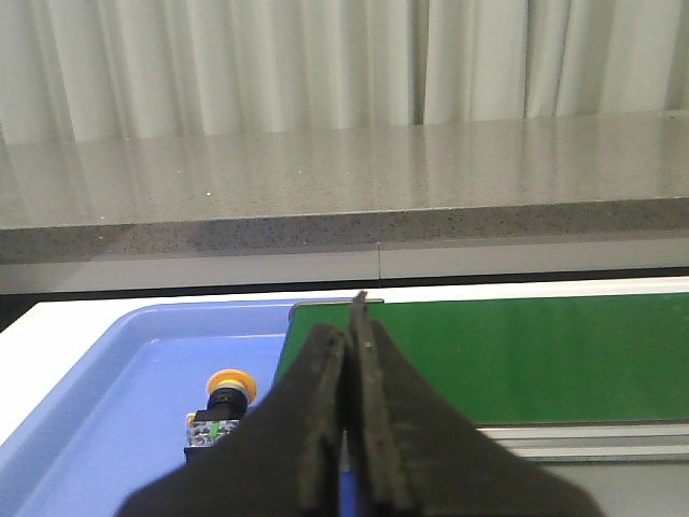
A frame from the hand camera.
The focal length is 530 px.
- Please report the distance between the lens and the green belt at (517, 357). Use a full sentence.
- The camera sees the green belt at (517, 357) at a depth of 14.2 inches.
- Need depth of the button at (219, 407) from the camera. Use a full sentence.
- The camera sees the button at (219, 407) at a depth of 15.1 inches.
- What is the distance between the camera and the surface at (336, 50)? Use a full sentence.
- By my estimate, the surface at (336, 50) is 43.4 inches from the camera.
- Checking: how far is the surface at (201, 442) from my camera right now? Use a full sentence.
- Relative to the camera, the surface at (201, 442) sits at a depth of 13.8 inches.
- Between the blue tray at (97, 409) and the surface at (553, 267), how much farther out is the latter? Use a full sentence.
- How much farther the surface at (553, 267) is than the blue tray at (97, 409) from the camera: 7.2 inches.
